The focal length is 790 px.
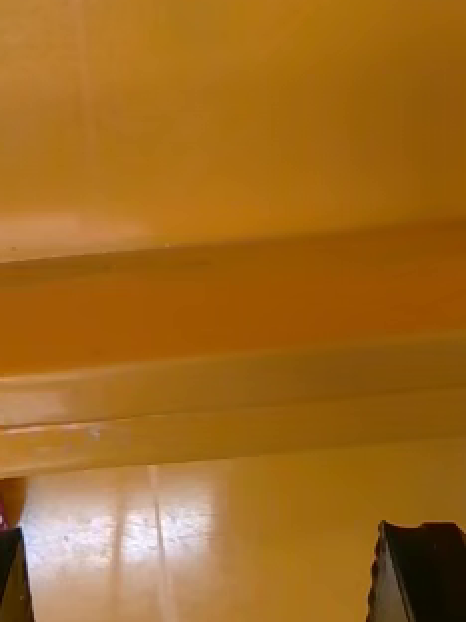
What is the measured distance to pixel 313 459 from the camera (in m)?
0.29

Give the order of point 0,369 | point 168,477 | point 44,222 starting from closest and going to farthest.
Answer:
point 0,369
point 44,222
point 168,477

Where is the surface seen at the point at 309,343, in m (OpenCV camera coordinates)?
(0.019, 0.008, 0.199)

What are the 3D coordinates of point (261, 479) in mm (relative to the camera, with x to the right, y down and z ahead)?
(10, 59, 293)

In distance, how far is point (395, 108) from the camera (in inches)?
9.37

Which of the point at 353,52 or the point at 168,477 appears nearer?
the point at 353,52

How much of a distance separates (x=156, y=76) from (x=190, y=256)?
5.7cm

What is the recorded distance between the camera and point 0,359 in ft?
0.67

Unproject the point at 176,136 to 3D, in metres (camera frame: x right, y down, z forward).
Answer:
(-0.018, -0.054, 0.238)

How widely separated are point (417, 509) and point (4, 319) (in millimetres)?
168

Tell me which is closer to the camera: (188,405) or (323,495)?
(188,405)

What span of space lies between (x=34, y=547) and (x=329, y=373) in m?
0.15

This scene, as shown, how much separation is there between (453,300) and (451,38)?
81mm

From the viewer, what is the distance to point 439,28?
0.23 meters

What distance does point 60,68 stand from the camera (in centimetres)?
22.7

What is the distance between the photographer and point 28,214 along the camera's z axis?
0.806ft

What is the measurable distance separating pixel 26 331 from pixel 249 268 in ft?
0.22

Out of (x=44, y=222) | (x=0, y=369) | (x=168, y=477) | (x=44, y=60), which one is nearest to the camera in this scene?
(x=0, y=369)

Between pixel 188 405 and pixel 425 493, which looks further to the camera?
pixel 425 493

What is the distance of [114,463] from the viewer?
210mm

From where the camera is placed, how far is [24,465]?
0.686 ft

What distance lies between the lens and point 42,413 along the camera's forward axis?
0.666ft

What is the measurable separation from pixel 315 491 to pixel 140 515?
6.4 centimetres
